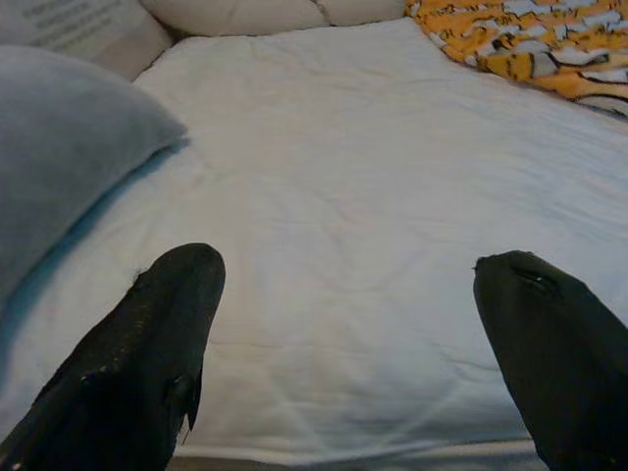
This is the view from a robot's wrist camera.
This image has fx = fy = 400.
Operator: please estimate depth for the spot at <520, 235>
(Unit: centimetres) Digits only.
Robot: 38.1
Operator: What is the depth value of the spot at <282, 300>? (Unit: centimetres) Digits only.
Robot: 33.0
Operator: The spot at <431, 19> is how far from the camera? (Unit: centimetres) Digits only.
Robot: 106.2
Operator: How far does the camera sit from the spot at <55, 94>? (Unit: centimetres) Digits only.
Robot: 37.8
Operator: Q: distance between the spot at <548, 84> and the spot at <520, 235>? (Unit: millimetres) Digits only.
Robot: 412
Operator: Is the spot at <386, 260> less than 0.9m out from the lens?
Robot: Yes.
